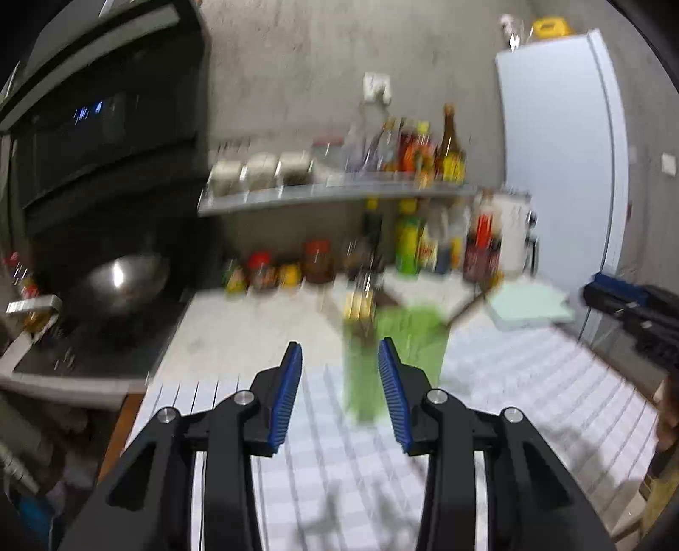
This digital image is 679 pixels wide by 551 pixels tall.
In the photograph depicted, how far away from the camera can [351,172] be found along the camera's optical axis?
0.65m

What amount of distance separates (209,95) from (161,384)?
75.5 centimetres

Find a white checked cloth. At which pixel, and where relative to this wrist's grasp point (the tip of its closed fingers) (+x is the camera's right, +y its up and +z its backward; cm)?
(531, 382), offset (34.2, -13.7, -21.8)

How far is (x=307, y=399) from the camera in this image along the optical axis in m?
0.38

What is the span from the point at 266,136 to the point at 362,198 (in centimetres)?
34.2

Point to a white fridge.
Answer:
(560, 153)

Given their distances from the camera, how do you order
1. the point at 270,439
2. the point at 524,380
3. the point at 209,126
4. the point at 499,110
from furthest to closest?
the point at 499,110 > the point at 209,126 > the point at 524,380 > the point at 270,439

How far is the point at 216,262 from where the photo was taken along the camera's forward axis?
2.373ft

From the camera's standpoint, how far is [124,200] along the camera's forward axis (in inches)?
21.62

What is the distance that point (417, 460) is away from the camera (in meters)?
0.27

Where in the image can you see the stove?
(106, 347)

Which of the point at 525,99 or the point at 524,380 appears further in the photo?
the point at 525,99

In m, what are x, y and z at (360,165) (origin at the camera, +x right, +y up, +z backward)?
(0.059, 0.323, -0.647)

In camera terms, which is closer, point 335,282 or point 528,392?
point 528,392

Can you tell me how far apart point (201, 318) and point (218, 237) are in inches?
9.41

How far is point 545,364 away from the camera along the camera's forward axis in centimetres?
37.7

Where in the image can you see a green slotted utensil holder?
[399, 343]

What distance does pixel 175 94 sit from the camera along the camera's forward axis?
456 mm

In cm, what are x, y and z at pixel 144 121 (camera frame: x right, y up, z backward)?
(-54.0, 45.6, -46.1)

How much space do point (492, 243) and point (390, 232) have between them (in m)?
0.32

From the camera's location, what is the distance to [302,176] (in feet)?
2.05
